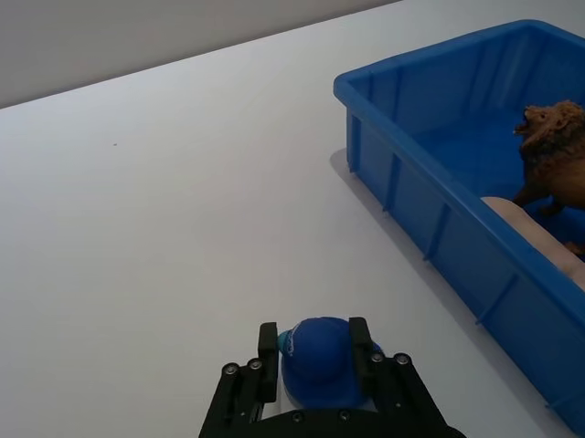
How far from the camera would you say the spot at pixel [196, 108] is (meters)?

0.336

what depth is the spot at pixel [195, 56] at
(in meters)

0.415

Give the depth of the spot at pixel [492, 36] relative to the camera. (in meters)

0.252

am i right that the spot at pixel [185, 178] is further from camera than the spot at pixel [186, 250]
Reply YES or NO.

YES

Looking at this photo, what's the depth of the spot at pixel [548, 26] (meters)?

0.258

